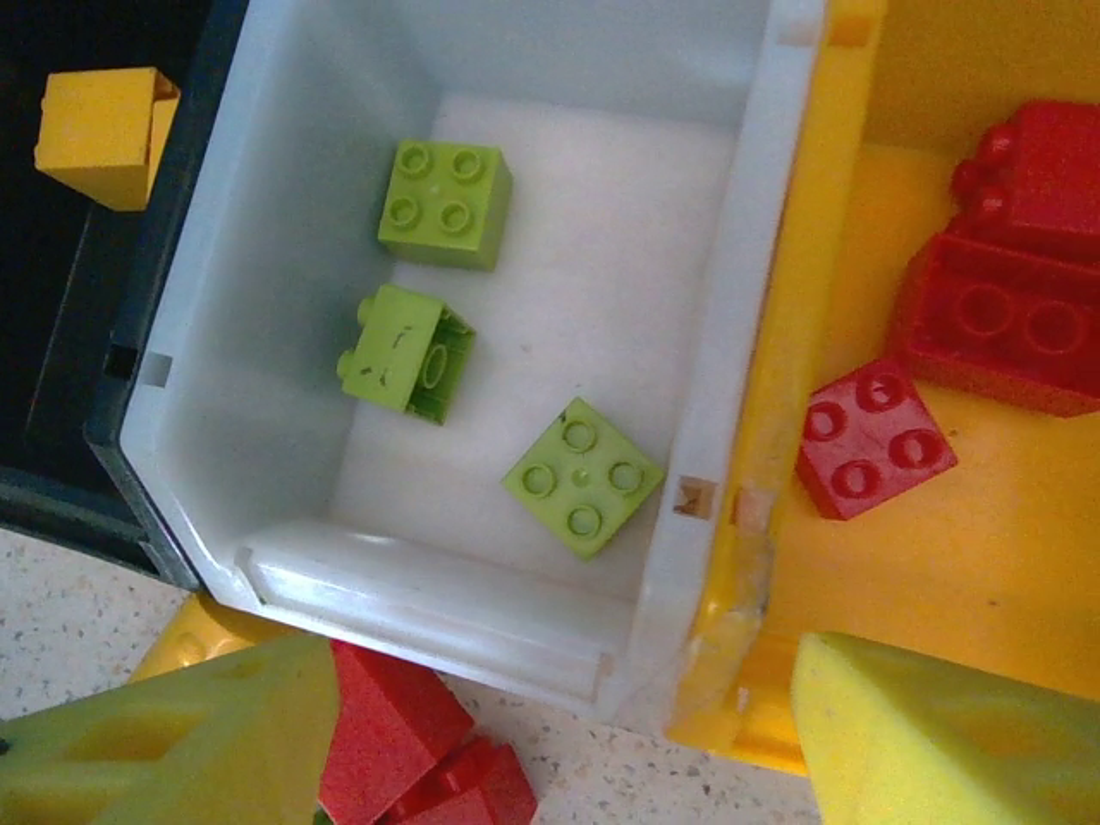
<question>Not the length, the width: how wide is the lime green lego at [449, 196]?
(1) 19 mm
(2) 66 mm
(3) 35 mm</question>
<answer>(3) 35 mm</answer>
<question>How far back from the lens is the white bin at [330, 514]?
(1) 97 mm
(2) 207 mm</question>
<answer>(2) 207 mm</answer>
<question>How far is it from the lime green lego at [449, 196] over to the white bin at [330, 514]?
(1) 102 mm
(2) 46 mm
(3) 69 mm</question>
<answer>(1) 102 mm</answer>
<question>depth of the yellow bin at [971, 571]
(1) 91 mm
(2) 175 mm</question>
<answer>(2) 175 mm</answer>
